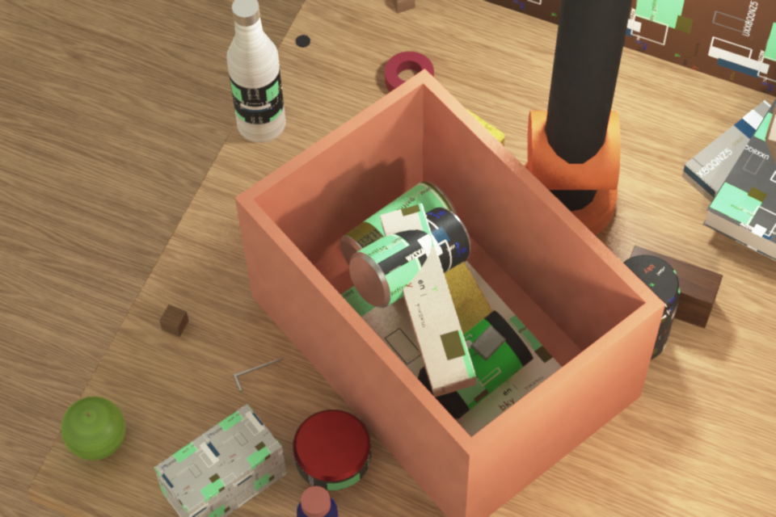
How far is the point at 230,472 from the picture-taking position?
6.012 ft

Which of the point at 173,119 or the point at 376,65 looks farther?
the point at 173,119

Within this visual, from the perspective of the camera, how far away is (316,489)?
1.782 metres

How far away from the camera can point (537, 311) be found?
200.6 cm

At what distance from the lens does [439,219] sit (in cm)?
186.1

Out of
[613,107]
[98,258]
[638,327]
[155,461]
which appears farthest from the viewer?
[98,258]

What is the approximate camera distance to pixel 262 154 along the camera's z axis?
212.1 cm

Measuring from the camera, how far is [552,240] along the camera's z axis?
1.866 m

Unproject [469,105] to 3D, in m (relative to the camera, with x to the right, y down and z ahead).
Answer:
(0.100, -0.189, 2.153)

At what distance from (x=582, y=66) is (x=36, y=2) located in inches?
72.58

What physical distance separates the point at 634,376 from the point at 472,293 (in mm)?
206

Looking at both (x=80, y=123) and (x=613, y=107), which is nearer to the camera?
(x=613, y=107)

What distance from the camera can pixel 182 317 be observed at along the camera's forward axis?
6.517 ft

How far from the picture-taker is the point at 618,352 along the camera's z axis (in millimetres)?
1775

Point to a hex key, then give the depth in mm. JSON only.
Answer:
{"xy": [253, 369], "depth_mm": 1975}

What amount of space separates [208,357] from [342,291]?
0.173 meters

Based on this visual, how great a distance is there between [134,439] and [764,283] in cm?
74.5

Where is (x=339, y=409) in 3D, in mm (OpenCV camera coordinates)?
(-54, 169, 1952)
